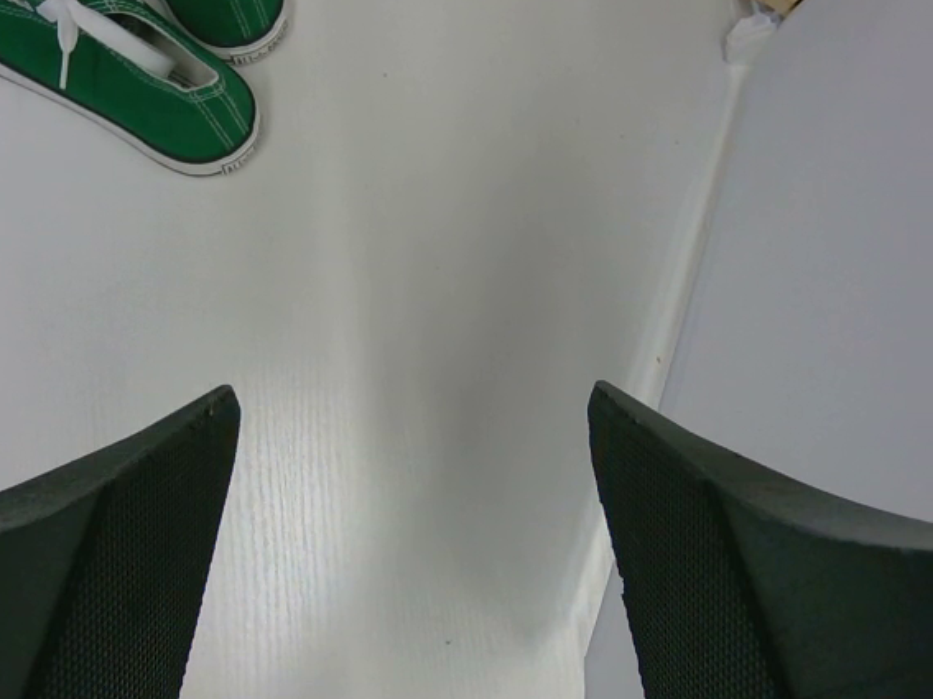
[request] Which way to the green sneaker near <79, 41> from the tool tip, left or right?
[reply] Left, judging by the image.
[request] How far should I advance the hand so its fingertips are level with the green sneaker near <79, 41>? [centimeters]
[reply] Roughly 23.3cm ahead of the tips.
